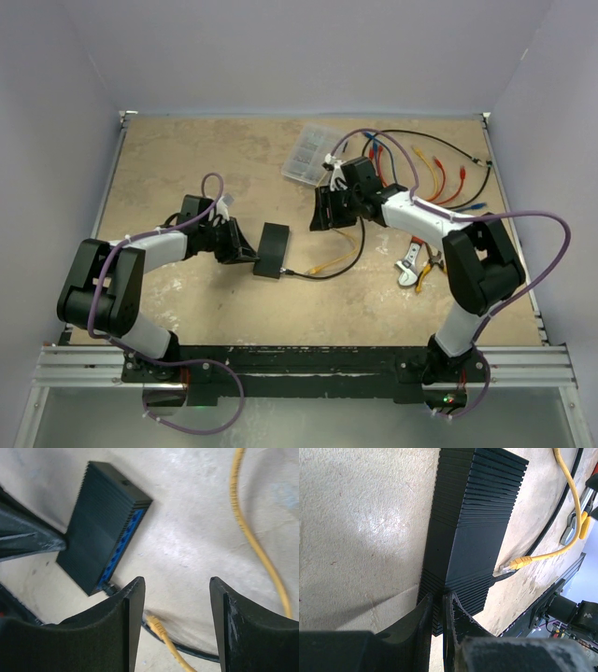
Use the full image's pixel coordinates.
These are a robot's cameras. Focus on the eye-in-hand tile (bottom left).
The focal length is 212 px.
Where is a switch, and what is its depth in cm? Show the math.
Location: (98, 543)
Edge pixels: (72, 516), (127, 544)
Apparent size = √((127 − 72)² + (544 − 516)²) = 62 px
Actual size ≈ 6.8 cm
Distance from the camera = focal length × actual size / apparent size = 212 × 6.8 / 62 = 23.3 cm
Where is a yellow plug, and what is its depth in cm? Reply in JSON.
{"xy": [155, 623], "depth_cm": 23.7}
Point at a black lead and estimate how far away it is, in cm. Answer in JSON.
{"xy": [110, 587], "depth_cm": 25.1}
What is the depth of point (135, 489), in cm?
20.3
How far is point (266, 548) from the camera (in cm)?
17.5
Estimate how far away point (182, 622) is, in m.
0.235
